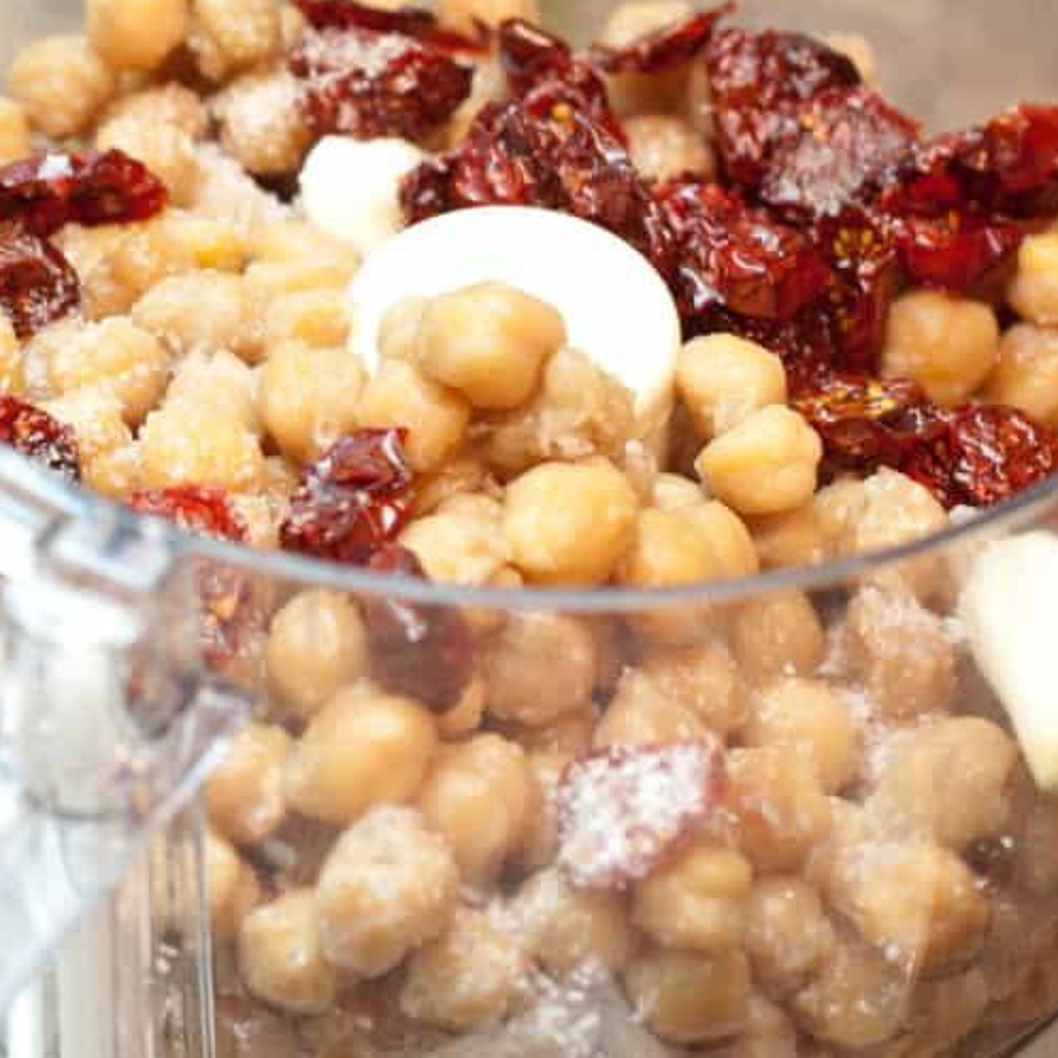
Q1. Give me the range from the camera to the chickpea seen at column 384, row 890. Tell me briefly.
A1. The range from the camera to the chickpea seen at column 384, row 890 is 15.9 inches.

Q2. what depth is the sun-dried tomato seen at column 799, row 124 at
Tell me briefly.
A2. The sun-dried tomato seen at column 799, row 124 appears at a camera distance of 19.3 inches.

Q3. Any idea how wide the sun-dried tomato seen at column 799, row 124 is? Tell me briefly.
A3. The breadth of the sun-dried tomato seen at column 799, row 124 is about 0.9 inches.

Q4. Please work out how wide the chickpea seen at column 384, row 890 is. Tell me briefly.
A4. To fit around the chickpea seen at column 384, row 890, the fingers should spread 0.5 inches.

